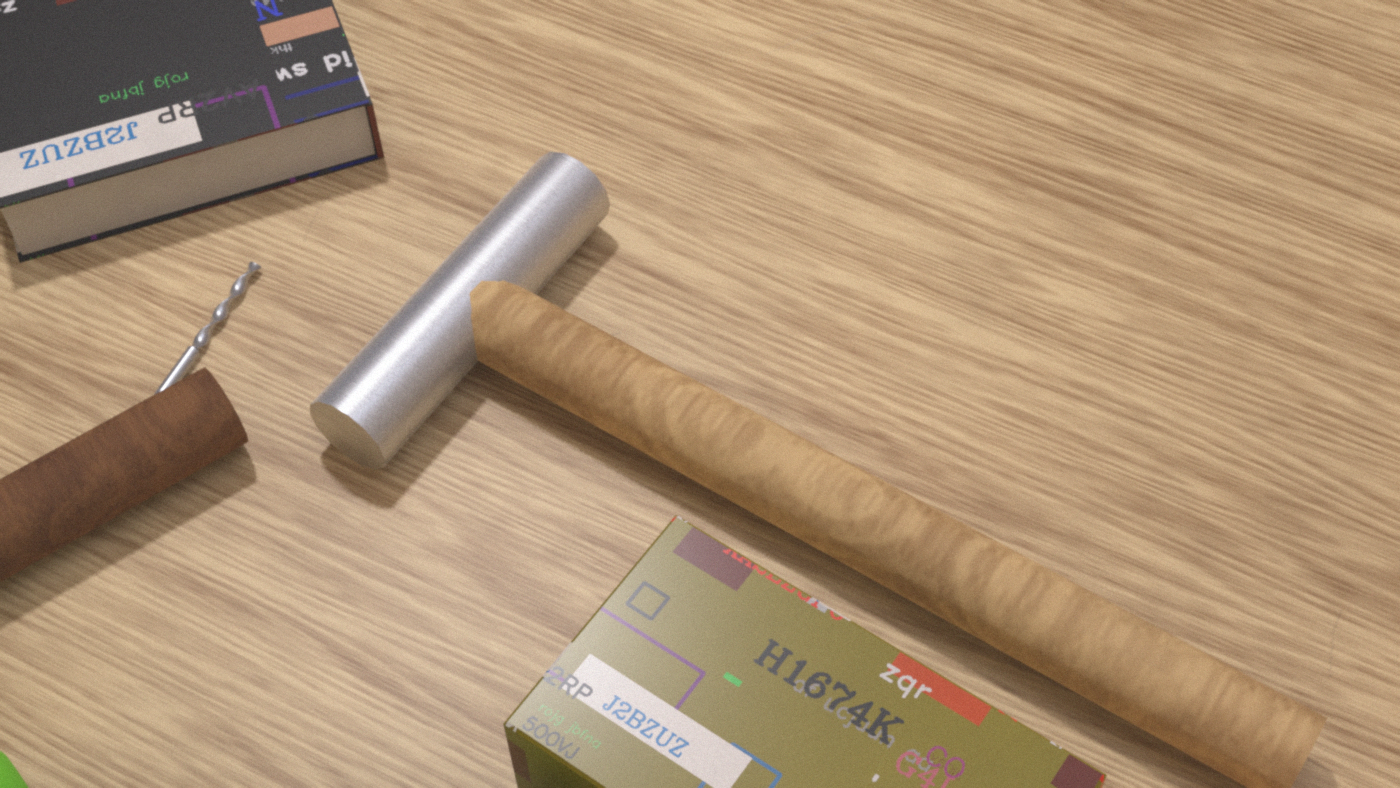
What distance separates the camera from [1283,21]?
651 millimetres

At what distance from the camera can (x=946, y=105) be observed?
631 mm

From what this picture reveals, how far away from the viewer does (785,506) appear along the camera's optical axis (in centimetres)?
52.3

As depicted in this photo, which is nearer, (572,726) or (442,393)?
(572,726)

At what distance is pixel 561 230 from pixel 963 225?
0.126 m

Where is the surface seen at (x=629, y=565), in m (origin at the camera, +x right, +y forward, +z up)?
(-0.019, 0.535, -0.047)

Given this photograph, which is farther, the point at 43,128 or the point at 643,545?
the point at 43,128

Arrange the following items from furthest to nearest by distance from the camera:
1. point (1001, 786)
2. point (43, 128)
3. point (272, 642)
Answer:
point (43, 128) → point (272, 642) → point (1001, 786)

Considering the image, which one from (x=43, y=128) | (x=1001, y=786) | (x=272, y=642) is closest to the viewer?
(x=1001, y=786)

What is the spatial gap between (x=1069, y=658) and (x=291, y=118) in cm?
28.6

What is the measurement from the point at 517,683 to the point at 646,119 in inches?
8.03

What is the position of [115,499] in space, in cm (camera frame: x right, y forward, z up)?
(-16.0, 53.1, -2.9)

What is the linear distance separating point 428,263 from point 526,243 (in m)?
0.043

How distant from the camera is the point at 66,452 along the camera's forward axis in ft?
1.734

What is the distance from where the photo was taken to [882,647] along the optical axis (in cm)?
43.6

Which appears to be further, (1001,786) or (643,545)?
(643,545)

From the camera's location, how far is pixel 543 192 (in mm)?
578

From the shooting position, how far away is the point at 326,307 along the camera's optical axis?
0.587m

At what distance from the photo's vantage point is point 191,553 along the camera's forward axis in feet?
1.769

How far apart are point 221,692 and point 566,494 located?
108 millimetres

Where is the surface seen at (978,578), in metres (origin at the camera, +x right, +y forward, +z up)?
(0.072, 0.503, -0.048)

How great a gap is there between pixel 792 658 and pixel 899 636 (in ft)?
0.305

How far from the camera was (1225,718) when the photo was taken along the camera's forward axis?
48.1cm
